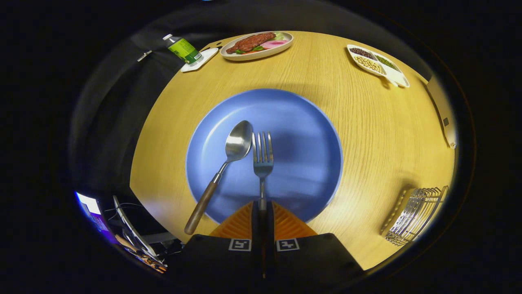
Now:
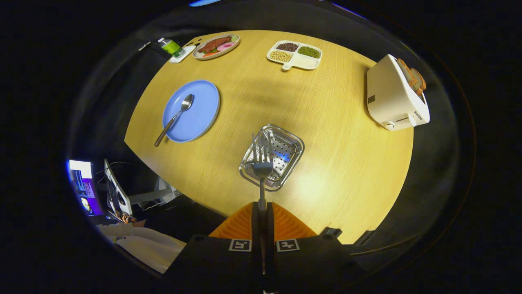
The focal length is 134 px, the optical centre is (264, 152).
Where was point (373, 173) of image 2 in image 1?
out of view
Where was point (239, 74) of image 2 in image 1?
[335, 84]
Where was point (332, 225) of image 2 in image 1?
out of view
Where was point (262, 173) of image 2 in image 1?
moved
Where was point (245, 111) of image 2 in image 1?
[378, 157]
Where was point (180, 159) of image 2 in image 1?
hidden
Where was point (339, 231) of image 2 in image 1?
out of view
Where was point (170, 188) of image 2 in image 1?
hidden
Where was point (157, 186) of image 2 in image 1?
hidden
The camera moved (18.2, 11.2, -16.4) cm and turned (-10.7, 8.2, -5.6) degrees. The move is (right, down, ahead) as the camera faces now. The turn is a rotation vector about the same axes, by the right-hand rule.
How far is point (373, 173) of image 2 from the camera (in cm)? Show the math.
Same point in image 1: out of view, so can't triangulate
Depth ≈ 26.8 cm
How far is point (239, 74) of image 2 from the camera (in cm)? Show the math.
Same point in image 1: (335, 84)
Lens distortion: too large to triangulate
Depth ≈ 32.9 cm
